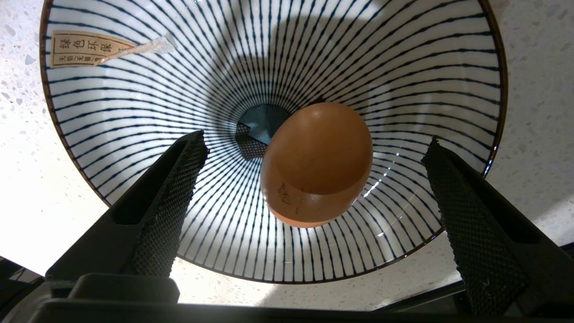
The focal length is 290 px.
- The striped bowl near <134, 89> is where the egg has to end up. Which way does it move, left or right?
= left
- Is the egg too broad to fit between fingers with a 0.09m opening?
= no
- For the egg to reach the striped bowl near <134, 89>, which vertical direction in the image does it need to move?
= up
